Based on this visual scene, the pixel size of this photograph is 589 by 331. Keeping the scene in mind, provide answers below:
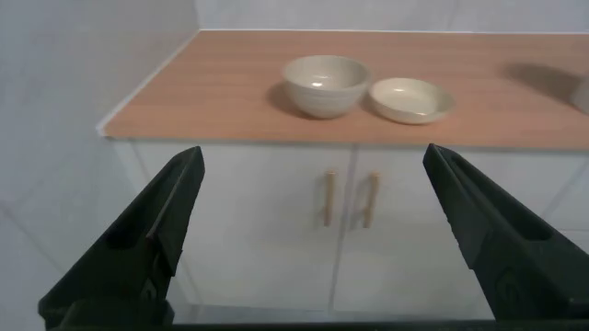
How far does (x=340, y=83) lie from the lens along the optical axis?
21.17 inches

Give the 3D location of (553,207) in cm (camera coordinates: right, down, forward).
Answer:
(50.4, 7.7, 57.0)

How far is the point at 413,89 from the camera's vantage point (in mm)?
550

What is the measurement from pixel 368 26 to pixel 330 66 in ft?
1.500

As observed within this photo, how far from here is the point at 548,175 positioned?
518mm

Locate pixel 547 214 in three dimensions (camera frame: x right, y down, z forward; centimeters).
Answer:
(50.2, 9.4, 58.2)

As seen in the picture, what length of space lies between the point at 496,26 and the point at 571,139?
60.3cm

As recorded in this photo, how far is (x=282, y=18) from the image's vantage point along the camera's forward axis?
87.5cm

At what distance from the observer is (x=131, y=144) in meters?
0.479

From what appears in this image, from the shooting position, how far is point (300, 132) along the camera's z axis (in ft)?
1.514

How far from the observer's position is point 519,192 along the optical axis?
54.6 centimetres

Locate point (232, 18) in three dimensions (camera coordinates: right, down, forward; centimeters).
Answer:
(-18.1, -43.8, 87.5)

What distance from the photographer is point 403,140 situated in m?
0.450

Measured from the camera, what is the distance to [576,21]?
87.6 cm

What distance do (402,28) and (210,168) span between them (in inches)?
28.96
